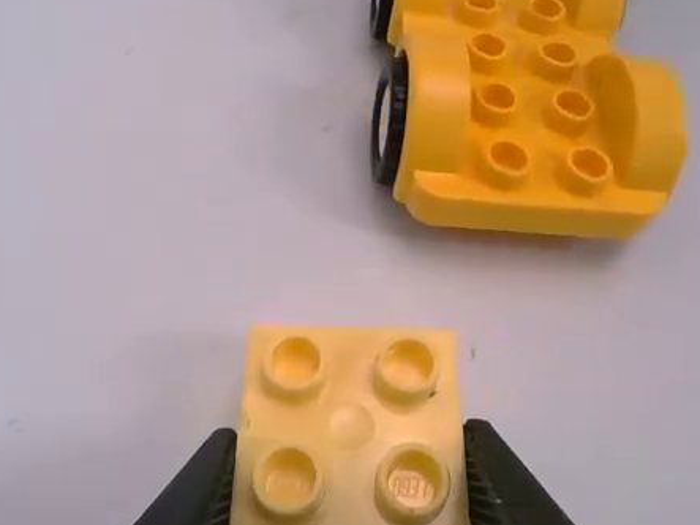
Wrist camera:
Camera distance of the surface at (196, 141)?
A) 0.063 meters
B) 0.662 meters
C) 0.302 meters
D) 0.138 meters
D) 0.138 meters
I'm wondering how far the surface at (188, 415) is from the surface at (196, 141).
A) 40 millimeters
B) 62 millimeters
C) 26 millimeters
B) 62 millimeters
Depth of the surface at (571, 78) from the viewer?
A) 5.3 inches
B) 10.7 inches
A) 5.3 inches
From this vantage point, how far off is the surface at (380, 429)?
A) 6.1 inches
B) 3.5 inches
B) 3.5 inches
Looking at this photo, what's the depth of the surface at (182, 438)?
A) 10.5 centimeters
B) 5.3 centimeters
A) 10.5 centimeters
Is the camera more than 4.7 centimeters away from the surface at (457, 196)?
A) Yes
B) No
A) Yes
